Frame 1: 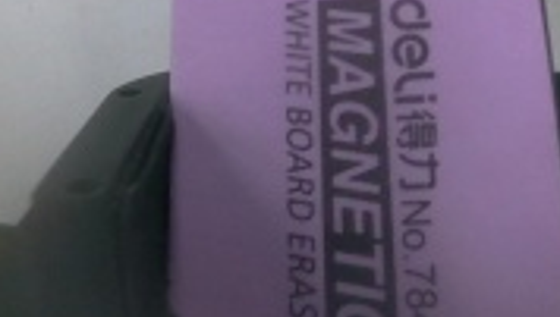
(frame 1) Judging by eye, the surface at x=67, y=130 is 126 mm from the camera.
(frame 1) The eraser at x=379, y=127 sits 75 mm from the camera.
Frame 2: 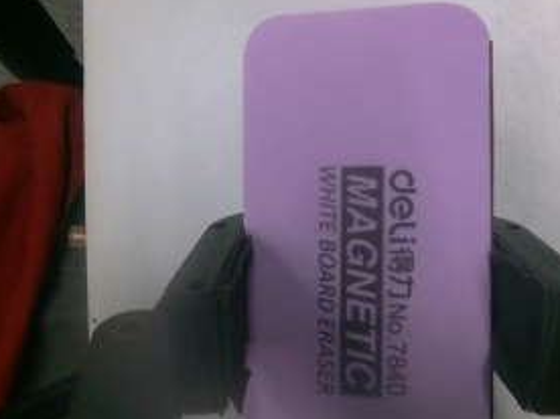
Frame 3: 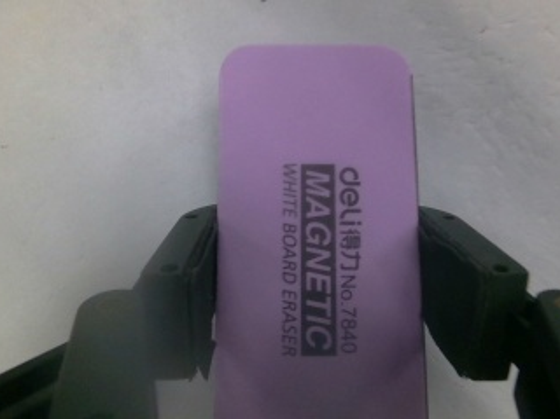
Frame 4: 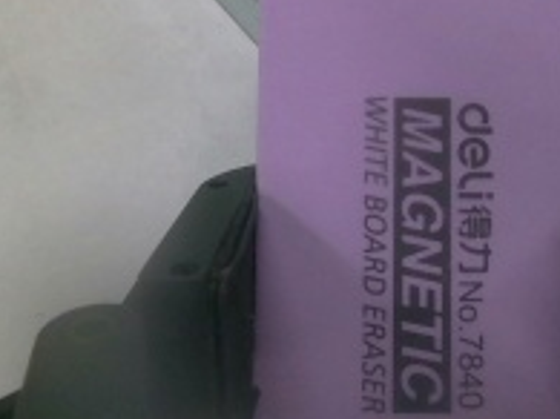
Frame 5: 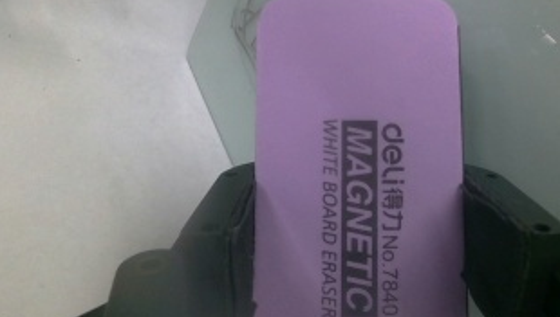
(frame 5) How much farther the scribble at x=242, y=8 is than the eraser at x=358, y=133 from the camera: 117 mm.
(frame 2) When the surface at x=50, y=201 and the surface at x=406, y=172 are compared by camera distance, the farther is the surface at x=50, y=201.
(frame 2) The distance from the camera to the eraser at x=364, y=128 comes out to 77 mm.
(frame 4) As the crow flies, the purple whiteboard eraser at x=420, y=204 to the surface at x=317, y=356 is 25 mm.
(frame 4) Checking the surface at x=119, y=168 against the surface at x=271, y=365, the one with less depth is the surface at x=271, y=365.
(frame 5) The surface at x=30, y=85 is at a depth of 228 mm.
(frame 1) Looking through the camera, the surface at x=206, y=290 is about 79 mm away.
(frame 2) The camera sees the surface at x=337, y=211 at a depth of 79 mm.
